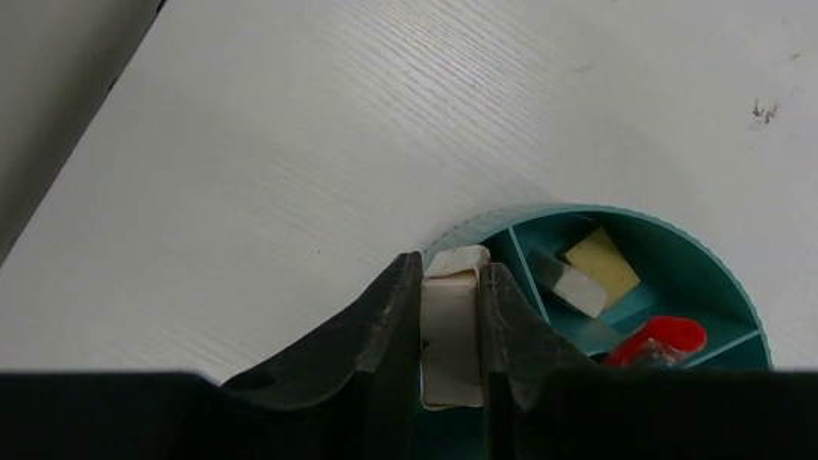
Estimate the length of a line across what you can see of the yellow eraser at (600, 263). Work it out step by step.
Physical size ≈ 3.1 cm
Edges: (581, 241), (625, 294)
Size in the image = √((625 − 581)² + (294 − 241)²) = 69 px
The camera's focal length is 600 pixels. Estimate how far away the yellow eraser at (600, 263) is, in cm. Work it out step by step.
Distance = focal length × physical size ÷ size in the image = 600 × 3.1 ÷ 69 = 27.0 cm
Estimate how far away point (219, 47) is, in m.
0.28
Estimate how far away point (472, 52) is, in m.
0.29
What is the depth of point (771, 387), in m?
0.03
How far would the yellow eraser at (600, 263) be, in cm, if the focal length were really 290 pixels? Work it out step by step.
Distance = focal length × physical size ÷ size in the image = 290 × 3.1 ÷ 69 = 13.0 cm
